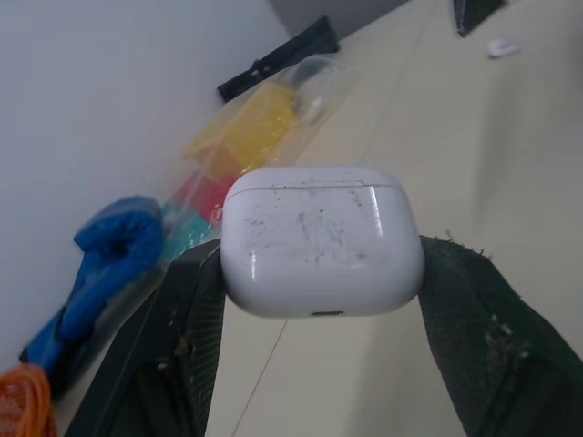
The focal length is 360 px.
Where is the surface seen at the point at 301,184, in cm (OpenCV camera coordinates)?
(0.3, -0.9, 9.6)

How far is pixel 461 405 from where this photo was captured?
73 mm

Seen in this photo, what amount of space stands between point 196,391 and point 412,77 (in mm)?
444

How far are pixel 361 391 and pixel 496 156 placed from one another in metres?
0.181

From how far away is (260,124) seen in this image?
1.851ft

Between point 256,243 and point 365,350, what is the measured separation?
0.147m

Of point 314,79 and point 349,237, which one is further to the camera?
point 314,79

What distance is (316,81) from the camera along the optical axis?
0.612m

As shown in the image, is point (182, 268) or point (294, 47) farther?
point (294, 47)

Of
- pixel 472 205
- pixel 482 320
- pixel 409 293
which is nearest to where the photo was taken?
pixel 482 320

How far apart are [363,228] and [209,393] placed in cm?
5.2

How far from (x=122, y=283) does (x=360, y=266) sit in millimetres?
438

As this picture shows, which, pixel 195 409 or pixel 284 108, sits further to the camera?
pixel 284 108

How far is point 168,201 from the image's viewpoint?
2.026 feet

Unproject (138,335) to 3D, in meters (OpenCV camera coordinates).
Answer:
(-0.027, 0.021, 0.061)

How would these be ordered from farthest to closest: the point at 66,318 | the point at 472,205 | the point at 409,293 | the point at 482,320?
the point at 66,318
the point at 472,205
the point at 409,293
the point at 482,320

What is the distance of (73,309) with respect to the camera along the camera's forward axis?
0.421 metres

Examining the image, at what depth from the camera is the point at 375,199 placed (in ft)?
0.308

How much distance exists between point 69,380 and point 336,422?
406 millimetres

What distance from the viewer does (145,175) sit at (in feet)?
2.013

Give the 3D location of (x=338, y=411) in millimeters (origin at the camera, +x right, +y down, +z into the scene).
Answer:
(25, 103, 187)

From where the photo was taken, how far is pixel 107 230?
0.441m

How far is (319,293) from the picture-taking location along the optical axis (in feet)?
0.267
